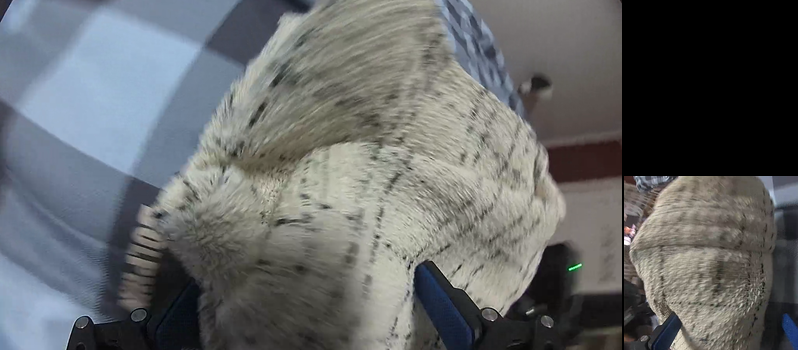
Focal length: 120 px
How far is the garment @ (708, 267) from where the picture was taken?
Answer: Roughly 8.0 centimetres from the viewpoint.
What is the distance between the camera and the spot at (714, 342)?
Answer: Close to 8.4 centimetres.
what depth is the spot at (709, 318) at
Answer: The spot at (709, 318) sits about 8.5 centimetres away.
what is distance of the spot at (698, 314) to the camera
Answer: Maybe 8.8 centimetres.
What depth does the camera see the spot at (743, 304) at?
Answer: 8.1 centimetres or so.
Estimate the camera's range to the spot at (689, 301).
Answer: Approximately 8.8 centimetres.
